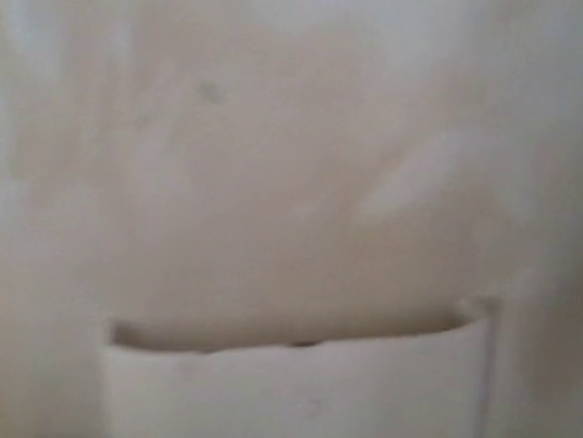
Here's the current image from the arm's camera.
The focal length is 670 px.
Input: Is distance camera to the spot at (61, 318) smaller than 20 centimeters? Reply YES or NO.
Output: YES
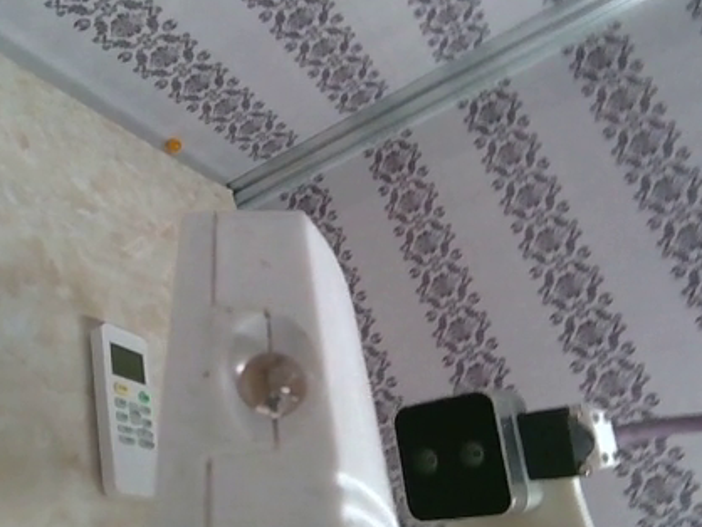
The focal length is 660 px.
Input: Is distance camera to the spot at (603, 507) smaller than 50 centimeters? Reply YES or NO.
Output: NO
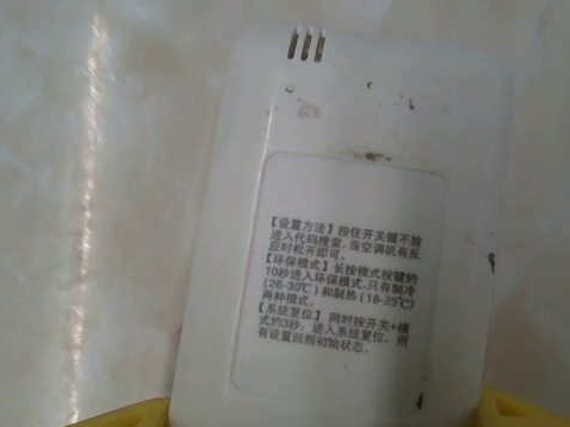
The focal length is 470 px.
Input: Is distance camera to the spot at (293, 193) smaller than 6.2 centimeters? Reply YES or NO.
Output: NO
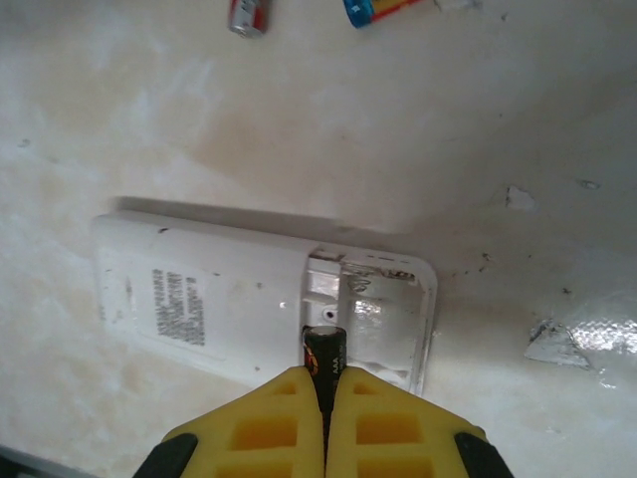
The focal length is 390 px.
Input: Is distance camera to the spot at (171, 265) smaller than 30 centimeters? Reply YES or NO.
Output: YES
